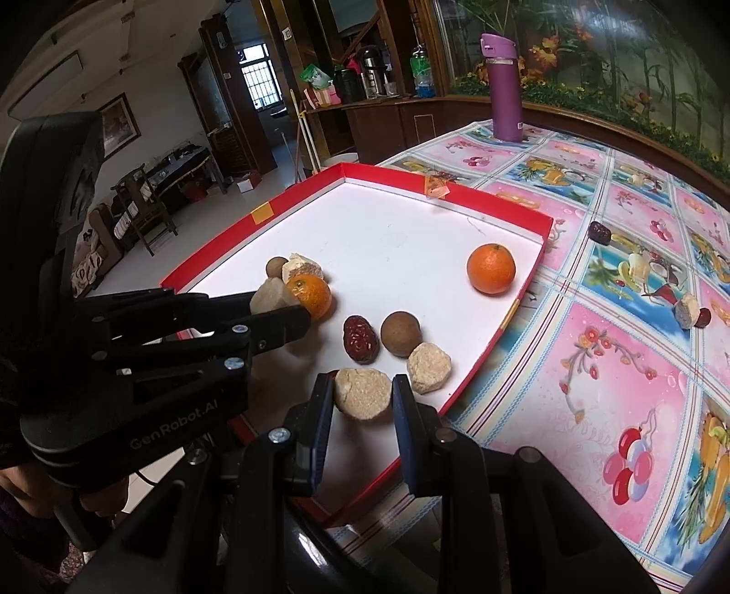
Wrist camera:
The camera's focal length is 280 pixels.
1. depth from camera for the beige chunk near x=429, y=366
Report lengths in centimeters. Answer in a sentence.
From the lens, the beige chunk near x=429, y=366 is about 13.7 centimeters away.
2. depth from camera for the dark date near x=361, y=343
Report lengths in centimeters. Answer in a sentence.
From the lens, the dark date near x=361, y=343 is about 15.4 centimeters away.
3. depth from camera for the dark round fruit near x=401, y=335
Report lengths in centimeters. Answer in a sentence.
From the lens, the dark round fruit near x=401, y=335 is about 14.7 centimeters away.
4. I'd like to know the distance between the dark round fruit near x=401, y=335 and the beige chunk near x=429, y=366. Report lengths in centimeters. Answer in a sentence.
The straight-line distance between the dark round fruit near x=401, y=335 and the beige chunk near x=429, y=366 is 2.2 centimeters.
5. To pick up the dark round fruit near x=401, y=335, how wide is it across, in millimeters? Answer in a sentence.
The estimated width of the dark round fruit near x=401, y=335 is 23 millimeters.
